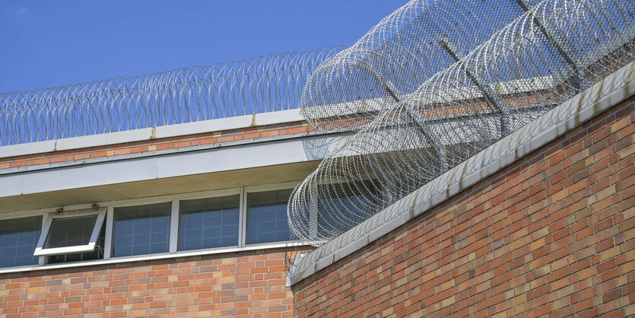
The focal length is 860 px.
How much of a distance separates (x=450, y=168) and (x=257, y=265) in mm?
4369

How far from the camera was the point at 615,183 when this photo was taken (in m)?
6.30

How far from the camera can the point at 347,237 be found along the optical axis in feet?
33.1

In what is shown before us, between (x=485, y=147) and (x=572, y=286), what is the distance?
6.35 ft

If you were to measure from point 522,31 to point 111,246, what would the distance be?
25.7ft

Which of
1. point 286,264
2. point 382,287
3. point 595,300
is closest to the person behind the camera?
point 595,300

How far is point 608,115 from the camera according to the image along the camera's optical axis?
646 centimetres

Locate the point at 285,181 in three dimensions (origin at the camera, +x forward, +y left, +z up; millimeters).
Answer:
(12594, 467, -328)

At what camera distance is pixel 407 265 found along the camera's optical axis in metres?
8.66

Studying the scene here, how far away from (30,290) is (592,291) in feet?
30.7

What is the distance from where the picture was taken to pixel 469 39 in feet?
30.0

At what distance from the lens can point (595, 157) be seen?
21.4ft

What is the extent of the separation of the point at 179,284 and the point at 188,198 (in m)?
1.41

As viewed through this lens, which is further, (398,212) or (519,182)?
(398,212)

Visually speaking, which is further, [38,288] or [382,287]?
[38,288]

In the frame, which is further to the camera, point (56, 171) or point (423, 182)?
point (56, 171)

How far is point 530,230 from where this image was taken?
7.02 meters

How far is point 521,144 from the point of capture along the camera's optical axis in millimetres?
7285

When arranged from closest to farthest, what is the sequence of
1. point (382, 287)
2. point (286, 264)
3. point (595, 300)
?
point (595, 300) → point (382, 287) → point (286, 264)

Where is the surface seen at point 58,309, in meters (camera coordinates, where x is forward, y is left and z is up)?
(12.77, 3.84, -2.23)

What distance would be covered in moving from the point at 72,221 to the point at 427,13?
6.99 m

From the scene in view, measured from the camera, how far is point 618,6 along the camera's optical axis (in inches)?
263

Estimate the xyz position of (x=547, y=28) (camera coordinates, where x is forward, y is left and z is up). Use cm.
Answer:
(736, -197, 111)
